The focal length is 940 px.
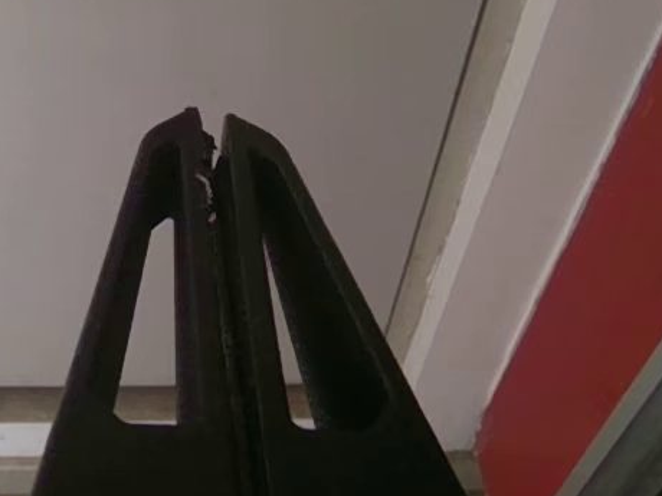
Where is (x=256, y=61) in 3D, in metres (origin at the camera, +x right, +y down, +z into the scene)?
(-0.062, -0.155, 0.766)

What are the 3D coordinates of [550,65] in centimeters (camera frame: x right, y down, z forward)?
(16.6, -14.5, 77.3)

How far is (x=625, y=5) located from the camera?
0.736 m

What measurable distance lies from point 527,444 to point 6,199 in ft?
1.937

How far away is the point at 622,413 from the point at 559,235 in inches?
6.89

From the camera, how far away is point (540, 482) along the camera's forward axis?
1.018 meters

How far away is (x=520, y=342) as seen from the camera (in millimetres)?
1057

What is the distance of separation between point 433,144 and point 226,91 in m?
0.202

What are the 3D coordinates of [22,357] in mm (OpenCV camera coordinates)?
(-361, 129, 1064)

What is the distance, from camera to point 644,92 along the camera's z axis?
78.8 centimetres

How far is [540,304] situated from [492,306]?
0.155 ft

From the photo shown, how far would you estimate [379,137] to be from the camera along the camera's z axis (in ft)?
2.816

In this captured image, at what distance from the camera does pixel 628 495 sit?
95.1 centimetres

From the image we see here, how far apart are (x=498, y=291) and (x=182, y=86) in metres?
0.407

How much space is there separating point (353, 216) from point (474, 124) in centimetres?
15.3

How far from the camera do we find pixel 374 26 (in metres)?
0.759

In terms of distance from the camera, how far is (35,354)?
41.79 inches

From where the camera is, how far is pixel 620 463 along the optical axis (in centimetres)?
89.7
